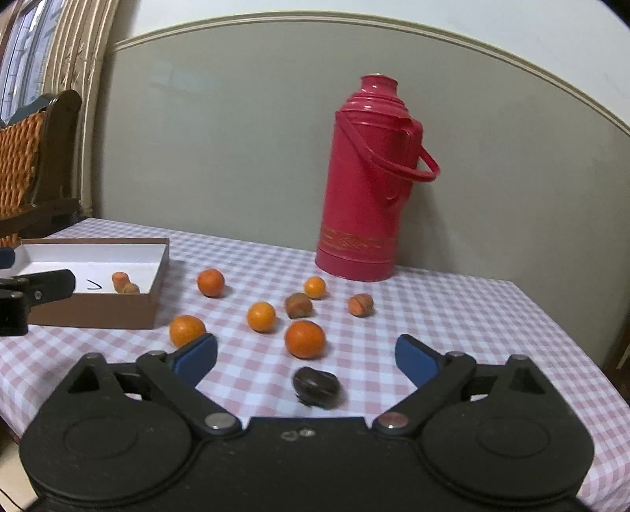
In terms of distance to the camera, between the orange and the dark fruit the larger belongs to the orange.
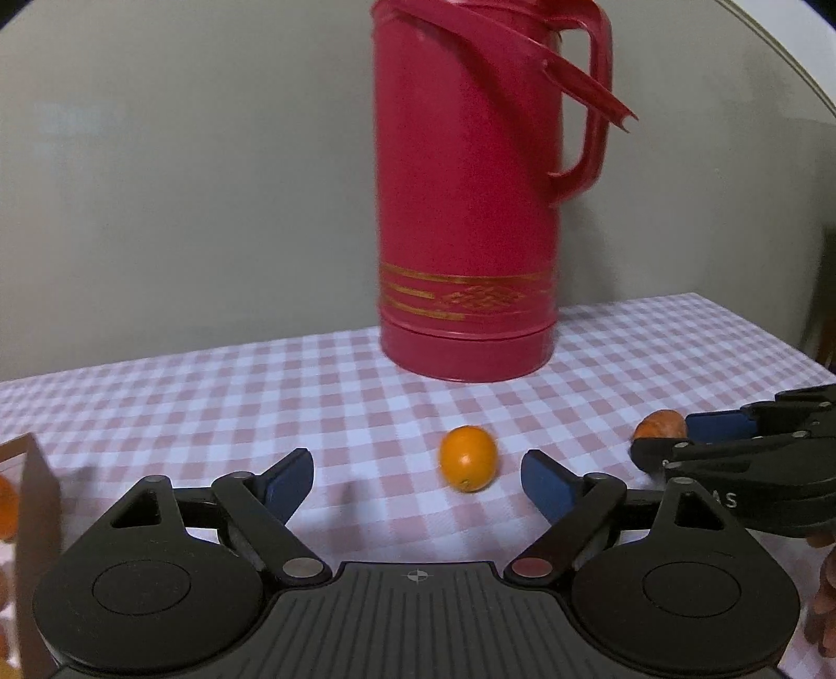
In terms of distance to the camera, between the tall red thermos jug and the brown fruit the larger belongs to the tall red thermos jug.
